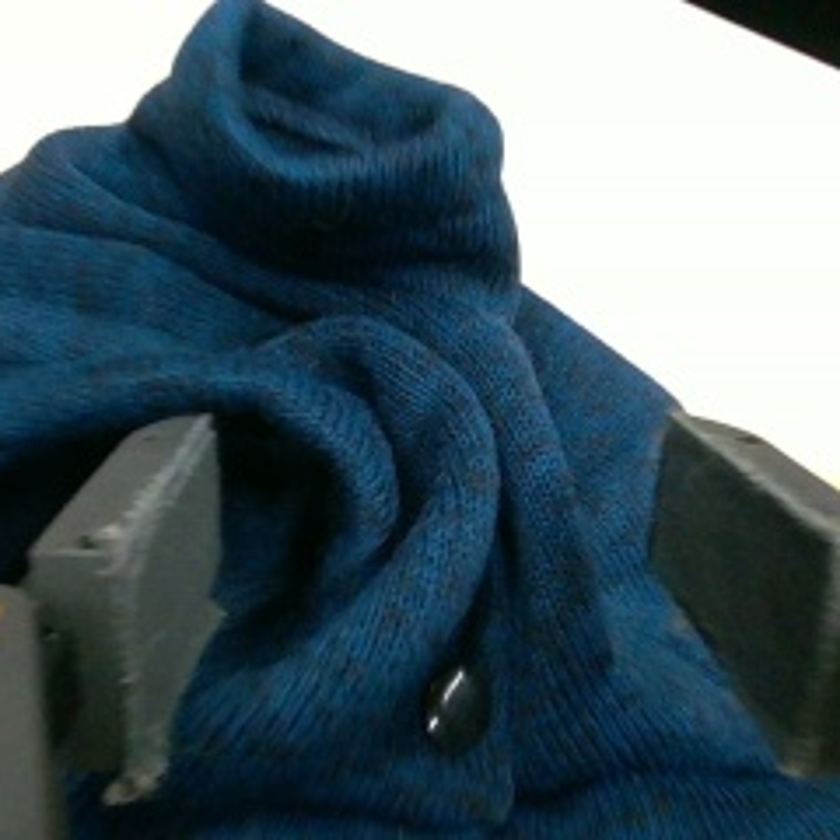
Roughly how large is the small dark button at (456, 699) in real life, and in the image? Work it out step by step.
Real size ≈ 1.2 cm
Edges: (456, 670), (456, 750)
Size in the image = 750 - 670 = 80 px
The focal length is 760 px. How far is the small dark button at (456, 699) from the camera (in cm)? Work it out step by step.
Depth = focal length × real size / size in the image = 760 × 1.2 / 80 = 11.4 cm
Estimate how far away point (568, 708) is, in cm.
11.8
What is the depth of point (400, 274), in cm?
14.2
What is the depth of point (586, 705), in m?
0.118
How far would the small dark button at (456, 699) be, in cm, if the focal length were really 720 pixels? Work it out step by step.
Depth = focal length × real size / size in the image = 720 × 1.2 / 80 = 10.8 cm
